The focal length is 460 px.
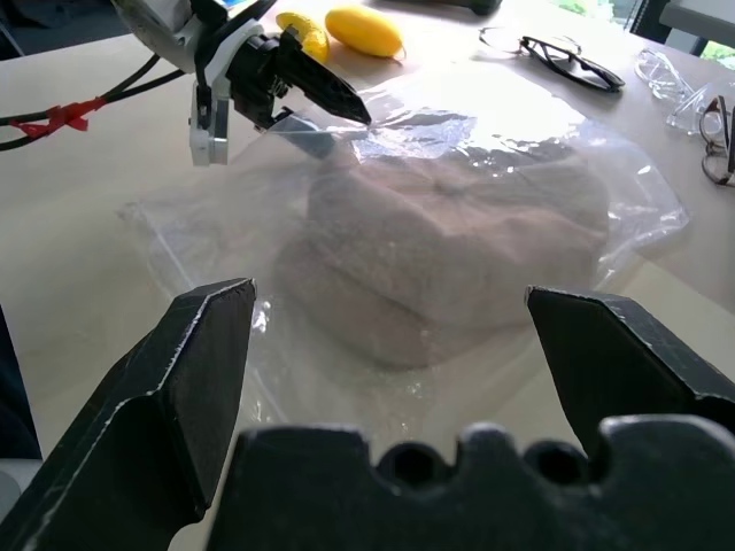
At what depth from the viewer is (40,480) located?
50 millimetres

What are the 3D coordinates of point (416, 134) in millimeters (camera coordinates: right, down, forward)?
(38, -100, 326)

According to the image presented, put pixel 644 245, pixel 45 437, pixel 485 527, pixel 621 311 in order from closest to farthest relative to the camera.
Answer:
pixel 485 527
pixel 621 311
pixel 45 437
pixel 644 245

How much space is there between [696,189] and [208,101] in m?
0.388

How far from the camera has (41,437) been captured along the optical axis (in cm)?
22.8

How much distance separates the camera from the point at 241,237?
31.0 centimetres

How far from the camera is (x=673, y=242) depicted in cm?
31.5

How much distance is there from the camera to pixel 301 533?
0.132 feet

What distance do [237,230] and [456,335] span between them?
0.167 meters

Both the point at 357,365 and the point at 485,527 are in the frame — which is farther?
the point at 357,365

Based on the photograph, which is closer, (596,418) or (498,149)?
(596,418)

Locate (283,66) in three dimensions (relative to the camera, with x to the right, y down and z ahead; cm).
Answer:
(-5.1, -13.3, 28.9)

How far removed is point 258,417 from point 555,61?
548mm

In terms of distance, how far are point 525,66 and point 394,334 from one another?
1.466 feet

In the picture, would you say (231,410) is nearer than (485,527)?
No

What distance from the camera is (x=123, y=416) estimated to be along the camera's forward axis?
0.055 m

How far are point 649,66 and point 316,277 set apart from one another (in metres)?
0.552

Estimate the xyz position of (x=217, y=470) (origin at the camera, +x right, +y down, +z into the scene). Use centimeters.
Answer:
(-2.3, 3.1, 7.0)

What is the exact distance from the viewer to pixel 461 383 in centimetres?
23.6

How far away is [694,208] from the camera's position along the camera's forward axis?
0.349 metres

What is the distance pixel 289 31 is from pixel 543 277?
8.59 inches

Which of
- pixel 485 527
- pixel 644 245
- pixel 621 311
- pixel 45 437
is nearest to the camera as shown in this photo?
pixel 485 527

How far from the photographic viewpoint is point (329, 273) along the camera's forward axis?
0.276 metres
